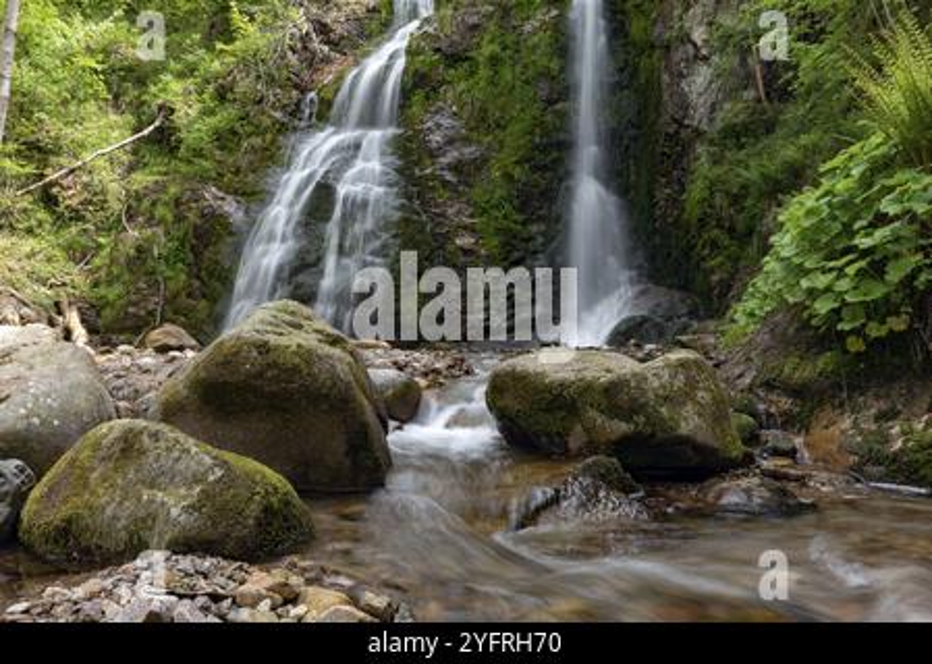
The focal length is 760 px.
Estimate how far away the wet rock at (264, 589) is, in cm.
297.9
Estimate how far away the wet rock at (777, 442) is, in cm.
552.7
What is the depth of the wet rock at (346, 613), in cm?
282.4
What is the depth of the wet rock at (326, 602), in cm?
295.7
